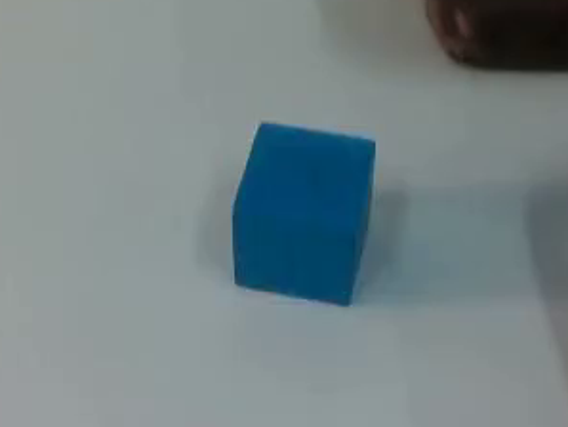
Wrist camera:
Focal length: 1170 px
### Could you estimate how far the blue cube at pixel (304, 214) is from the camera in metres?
0.447

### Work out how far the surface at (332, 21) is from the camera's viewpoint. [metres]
0.588

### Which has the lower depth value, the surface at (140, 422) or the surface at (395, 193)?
surface at (140, 422)

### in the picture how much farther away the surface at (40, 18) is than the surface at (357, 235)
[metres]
0.138

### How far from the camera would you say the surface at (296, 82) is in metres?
0.560

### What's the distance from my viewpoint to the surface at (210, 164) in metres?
0.526

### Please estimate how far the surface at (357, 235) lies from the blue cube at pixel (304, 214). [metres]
0.022

